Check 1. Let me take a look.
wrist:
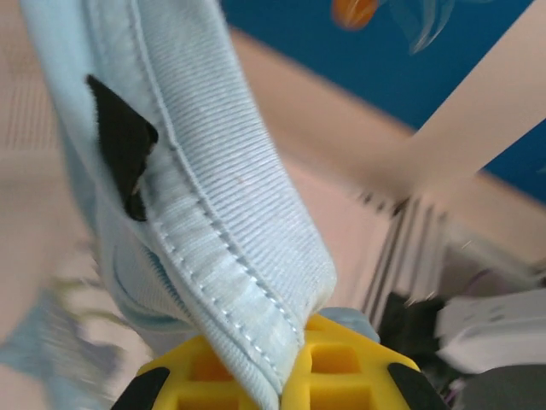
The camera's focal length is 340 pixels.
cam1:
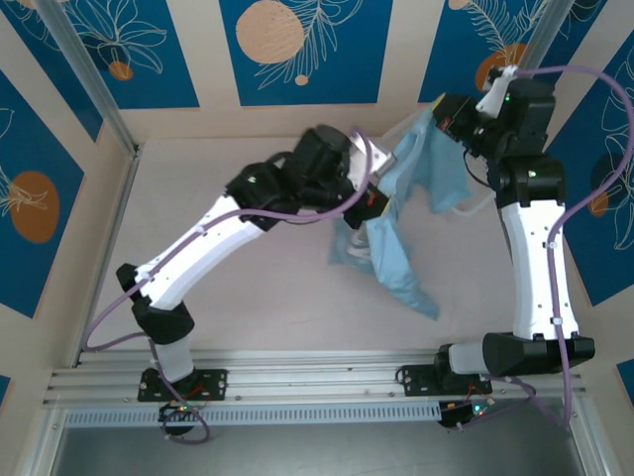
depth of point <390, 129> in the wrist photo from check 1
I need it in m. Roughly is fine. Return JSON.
{"result_m": 0.58}
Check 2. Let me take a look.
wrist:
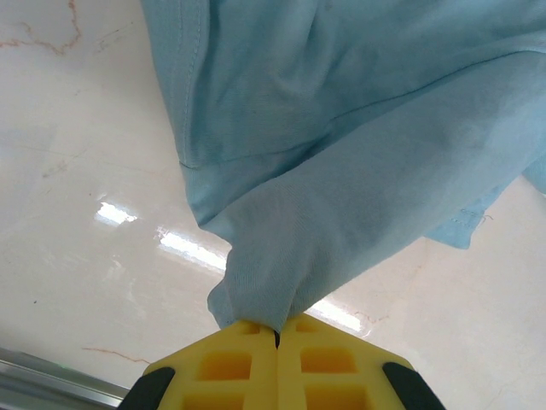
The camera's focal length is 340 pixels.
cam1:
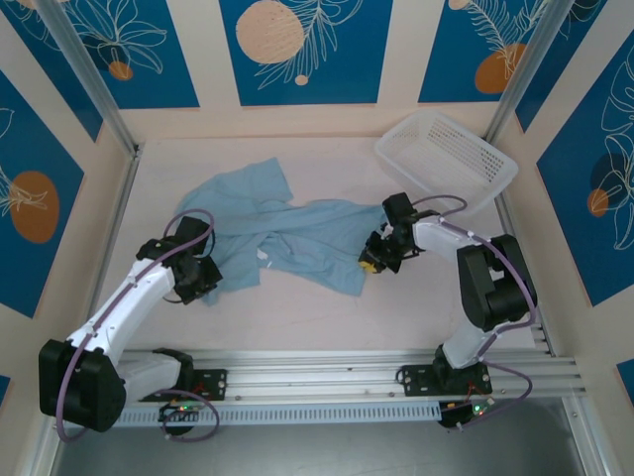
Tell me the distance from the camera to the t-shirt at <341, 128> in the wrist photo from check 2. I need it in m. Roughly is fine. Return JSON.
{"result_m": 0.16}
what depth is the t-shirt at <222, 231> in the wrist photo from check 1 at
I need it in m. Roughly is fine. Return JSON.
{"result_m": 0.06}
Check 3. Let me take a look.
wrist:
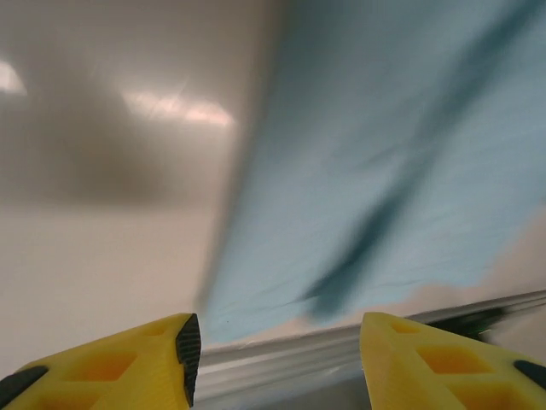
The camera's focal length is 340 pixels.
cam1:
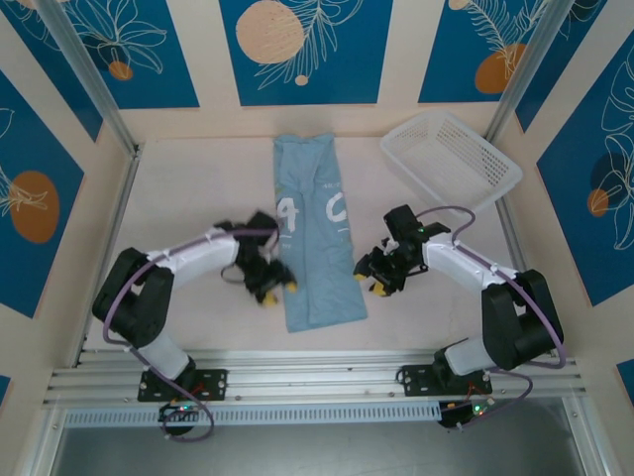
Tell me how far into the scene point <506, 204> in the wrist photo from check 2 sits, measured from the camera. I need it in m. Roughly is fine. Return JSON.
{"result_m": 0.19}
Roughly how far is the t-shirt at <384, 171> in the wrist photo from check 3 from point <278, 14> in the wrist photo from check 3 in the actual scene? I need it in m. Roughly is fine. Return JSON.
{"result_m": 0.08}
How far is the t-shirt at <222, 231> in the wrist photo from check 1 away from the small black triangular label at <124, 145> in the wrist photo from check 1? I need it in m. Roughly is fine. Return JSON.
{"result_m": 0.02}
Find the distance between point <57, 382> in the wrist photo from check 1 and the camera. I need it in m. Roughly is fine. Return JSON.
{"result_m": 0.38}
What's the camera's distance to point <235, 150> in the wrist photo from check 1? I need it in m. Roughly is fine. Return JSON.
{"result_m": 0.07}
